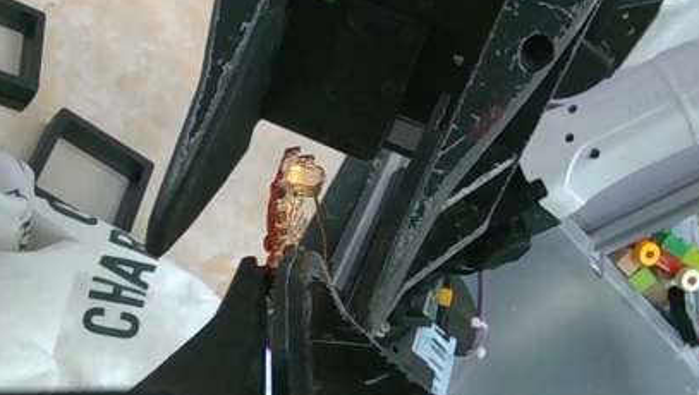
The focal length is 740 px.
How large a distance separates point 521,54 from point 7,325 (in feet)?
0.776

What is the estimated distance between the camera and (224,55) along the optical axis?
0.179 meters

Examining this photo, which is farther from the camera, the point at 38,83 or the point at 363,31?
the point at 38,83

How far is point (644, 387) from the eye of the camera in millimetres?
851

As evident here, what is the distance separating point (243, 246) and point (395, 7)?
0.339 m

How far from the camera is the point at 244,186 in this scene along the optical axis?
552 millimetres

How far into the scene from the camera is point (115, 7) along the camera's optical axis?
543 millimetres

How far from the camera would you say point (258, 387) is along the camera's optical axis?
3.40 inches

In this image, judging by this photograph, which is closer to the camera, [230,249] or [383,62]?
[383,62]

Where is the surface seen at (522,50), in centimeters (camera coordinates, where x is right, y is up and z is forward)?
(4.2, 3.6, 18.4)

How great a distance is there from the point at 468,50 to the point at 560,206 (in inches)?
13.39

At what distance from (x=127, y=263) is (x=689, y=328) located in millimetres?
814

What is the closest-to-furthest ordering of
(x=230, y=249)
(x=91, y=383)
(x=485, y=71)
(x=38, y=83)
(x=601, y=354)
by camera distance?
(x=485, y=71) < (x=91, y=383) < (x=38, y=83) < (x=230, y=249) < (x=601, y=354)

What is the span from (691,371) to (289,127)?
0.874 m

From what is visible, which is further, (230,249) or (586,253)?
(586,253)

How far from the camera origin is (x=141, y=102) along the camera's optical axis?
20.38 inches

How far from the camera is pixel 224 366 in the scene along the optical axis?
89 millimetres

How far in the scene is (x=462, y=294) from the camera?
68.3cm

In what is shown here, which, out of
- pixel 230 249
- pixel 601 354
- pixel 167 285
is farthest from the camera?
pixel 601 354

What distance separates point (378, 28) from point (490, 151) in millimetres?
47

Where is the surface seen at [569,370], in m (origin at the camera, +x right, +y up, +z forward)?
(0.213, -0.169, 0.754)

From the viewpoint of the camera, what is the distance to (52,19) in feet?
1.616

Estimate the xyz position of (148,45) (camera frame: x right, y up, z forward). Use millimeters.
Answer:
(-153, 115, 549)
